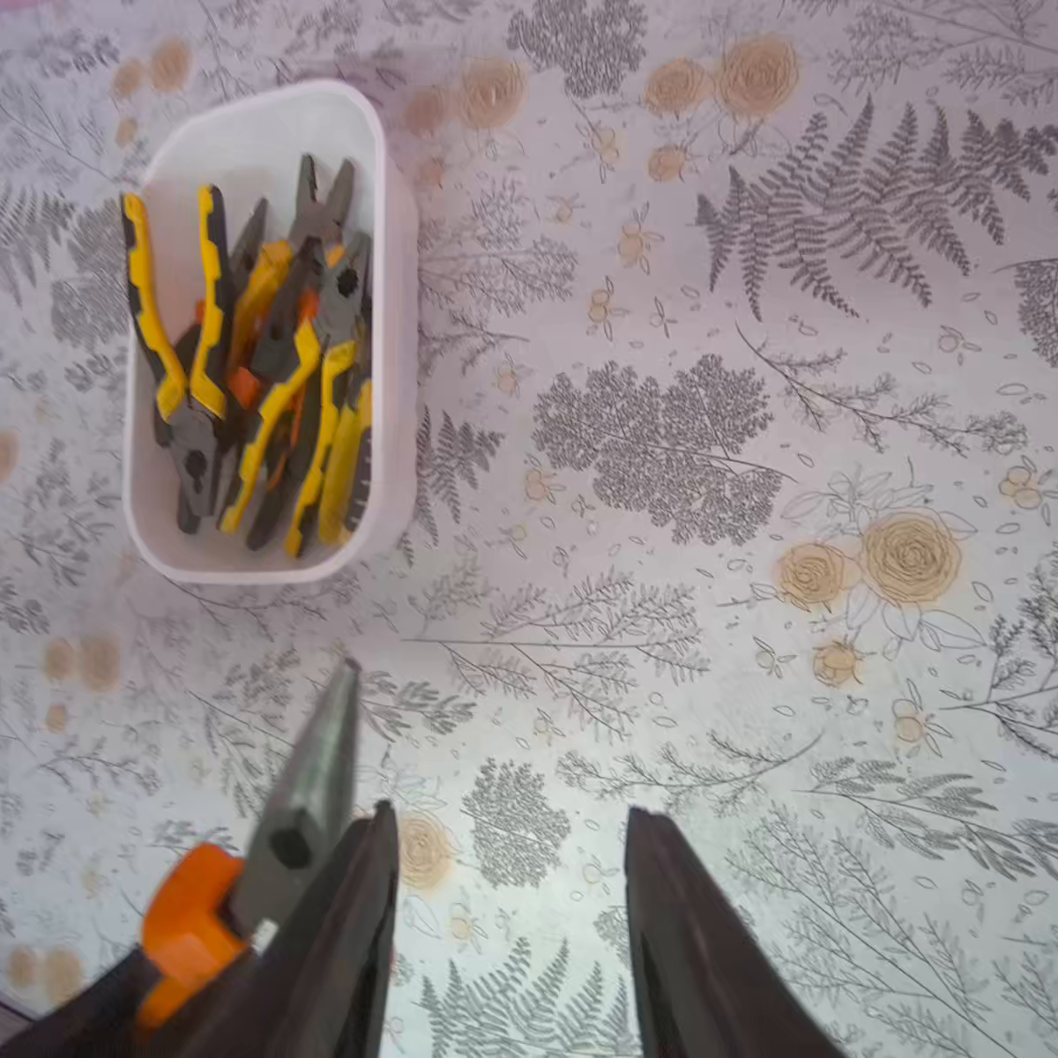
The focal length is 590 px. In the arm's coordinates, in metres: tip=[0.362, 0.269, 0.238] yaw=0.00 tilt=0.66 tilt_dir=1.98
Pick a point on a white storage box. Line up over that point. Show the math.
White storage box: at (266, 138)
Going straight down, the gripper lands at: (635, 683)
Error right in the picture ≈ -0.204 m
Error up in the picture ≈ 0.292 m
Picture right, in the arm's axes = (cos(yaw), sin(yaw)) = (cos(0.00), sin(0.00)) = (1.000, 0.000)
Picture up, in the arm's axes = (-sin(yaw), cos(yaw)) = (0.000, 1.000)
Move = error right × picture right + error up × picture up = -0.204 × (1.000, 0.000) + 0.292 × (0.000, 1.000) = (-0.204, 0.292) m
New position = tip + move = (0.362, 0.269) + (-0.204, 0.292) = (0.158, 0.561) m
Length of the move = √((-0.204)² + 0.292²) = 0.356 m
Lined up already (within 0.02 m)? 0.356 ≥ 0.02, so no
